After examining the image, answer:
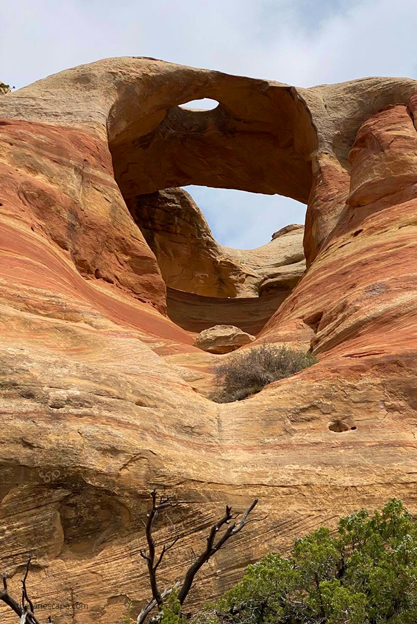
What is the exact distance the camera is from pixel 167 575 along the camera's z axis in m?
6.62

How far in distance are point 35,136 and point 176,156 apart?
26.6ft

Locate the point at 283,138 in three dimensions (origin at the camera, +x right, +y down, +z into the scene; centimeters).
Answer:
(229, -531, 2214)

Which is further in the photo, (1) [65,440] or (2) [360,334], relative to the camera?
(2) [360,334]

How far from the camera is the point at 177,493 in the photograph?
7023mm

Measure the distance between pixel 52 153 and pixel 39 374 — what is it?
902 cm

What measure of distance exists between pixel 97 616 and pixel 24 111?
13.5 meters

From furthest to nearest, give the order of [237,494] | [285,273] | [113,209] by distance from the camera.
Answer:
[285,273] > [113,209] > [237,494]

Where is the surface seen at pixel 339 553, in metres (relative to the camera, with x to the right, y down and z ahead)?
(1.16, 2.13, 6.40)

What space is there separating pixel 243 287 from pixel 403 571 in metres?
23.4

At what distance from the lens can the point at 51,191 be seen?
1465cm

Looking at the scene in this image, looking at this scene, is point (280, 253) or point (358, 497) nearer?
point (358, 497)

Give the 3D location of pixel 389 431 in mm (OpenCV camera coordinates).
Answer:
(1996, 1323, 7980)

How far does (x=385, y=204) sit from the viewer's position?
15188 mm

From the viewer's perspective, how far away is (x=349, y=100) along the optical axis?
67.3ft

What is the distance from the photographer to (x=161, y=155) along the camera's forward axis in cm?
2302

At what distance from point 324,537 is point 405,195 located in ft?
33.2

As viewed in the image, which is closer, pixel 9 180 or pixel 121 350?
pixel 121 350

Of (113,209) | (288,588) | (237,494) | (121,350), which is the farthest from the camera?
(113,209)

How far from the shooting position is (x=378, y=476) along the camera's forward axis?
24.3 ft

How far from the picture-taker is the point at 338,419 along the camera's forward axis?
27.2 feet

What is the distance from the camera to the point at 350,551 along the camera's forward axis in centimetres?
671

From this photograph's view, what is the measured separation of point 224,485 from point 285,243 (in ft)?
93.1
